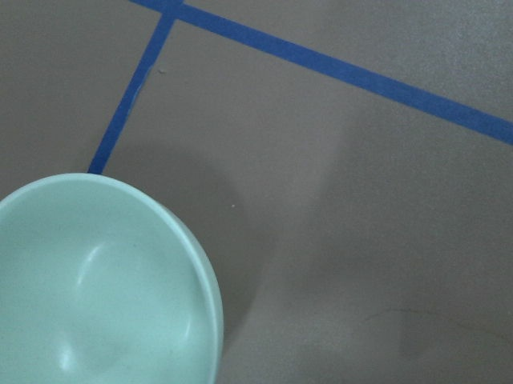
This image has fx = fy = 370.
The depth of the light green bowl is 0.203 m.
